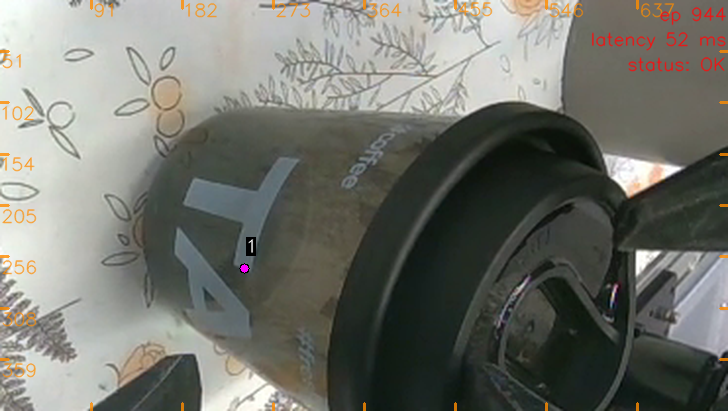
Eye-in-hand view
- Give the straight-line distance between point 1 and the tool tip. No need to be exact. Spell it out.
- four centimetres
